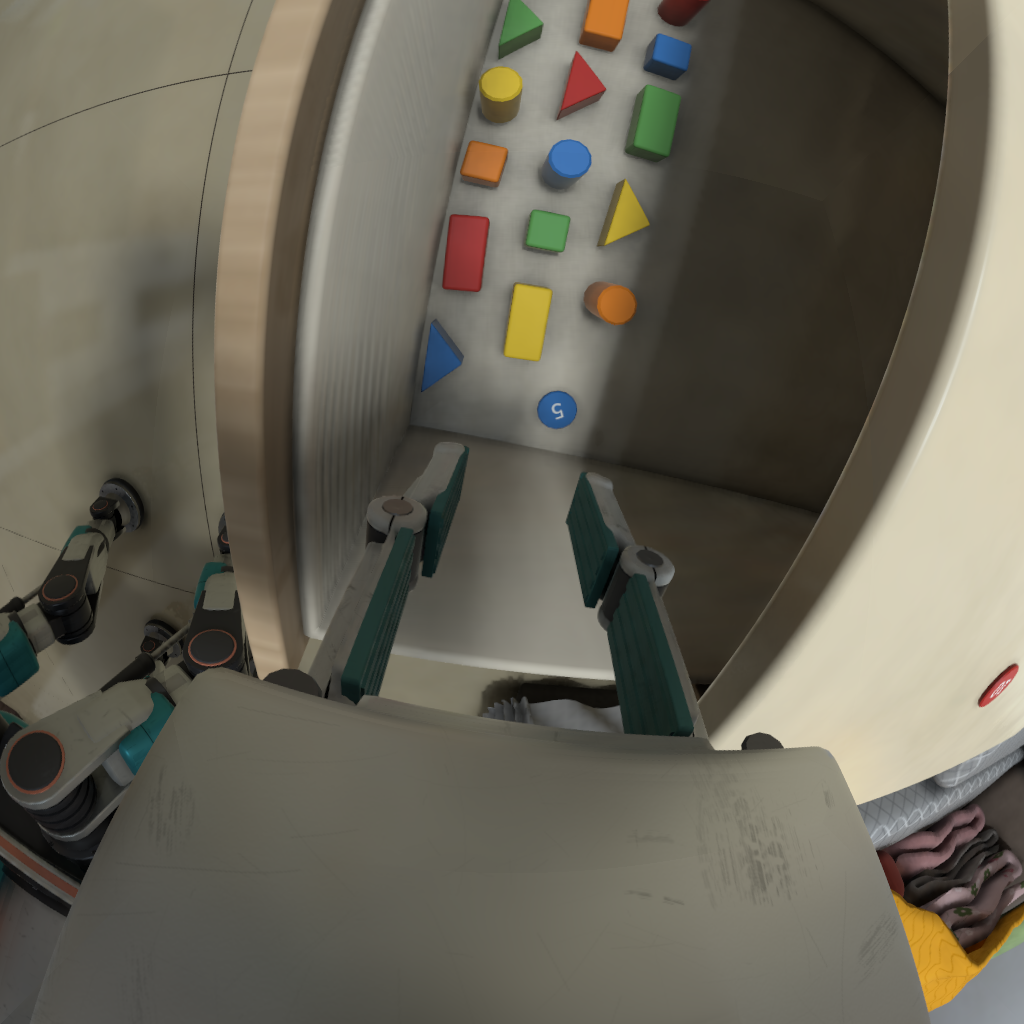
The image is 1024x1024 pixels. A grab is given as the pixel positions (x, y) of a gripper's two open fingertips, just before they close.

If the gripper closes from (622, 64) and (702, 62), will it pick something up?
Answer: Yes

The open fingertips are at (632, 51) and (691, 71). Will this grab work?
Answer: Yes

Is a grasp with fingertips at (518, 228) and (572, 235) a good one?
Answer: Yes

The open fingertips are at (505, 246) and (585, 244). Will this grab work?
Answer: Yes

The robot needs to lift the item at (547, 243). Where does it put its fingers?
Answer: [[512, 226], [577, 239]]

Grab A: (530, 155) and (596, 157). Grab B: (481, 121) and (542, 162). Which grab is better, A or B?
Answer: A

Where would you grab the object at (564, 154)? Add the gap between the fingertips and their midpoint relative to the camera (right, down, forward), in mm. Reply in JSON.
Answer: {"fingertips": [[534, 149], [592, 185]], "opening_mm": 51, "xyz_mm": [38, -252, 269]}

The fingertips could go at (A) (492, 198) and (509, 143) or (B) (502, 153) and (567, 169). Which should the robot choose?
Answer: A

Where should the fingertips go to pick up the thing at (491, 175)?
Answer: [[452, 161], [517, 174]]

